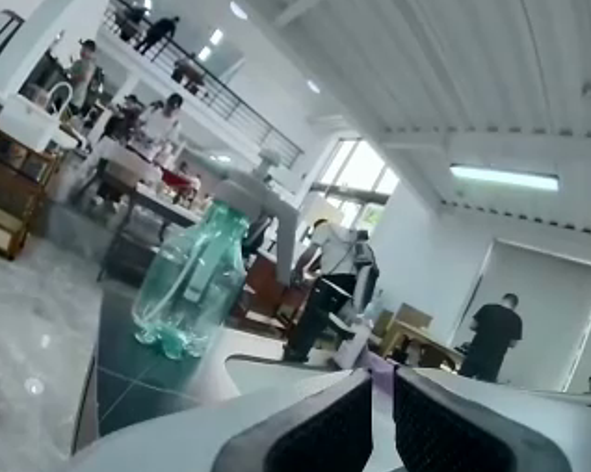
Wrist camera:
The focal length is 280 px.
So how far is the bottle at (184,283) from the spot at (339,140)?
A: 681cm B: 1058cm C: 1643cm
A: 681cm
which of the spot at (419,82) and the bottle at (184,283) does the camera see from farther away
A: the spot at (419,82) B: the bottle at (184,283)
A: the spot at (419,82)
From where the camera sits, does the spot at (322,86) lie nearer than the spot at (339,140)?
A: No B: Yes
B: Yes
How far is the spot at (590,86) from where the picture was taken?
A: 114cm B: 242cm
A: 114cm
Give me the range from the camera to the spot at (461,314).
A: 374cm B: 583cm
A: 374cm
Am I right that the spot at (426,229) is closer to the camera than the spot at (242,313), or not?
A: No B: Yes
A: No
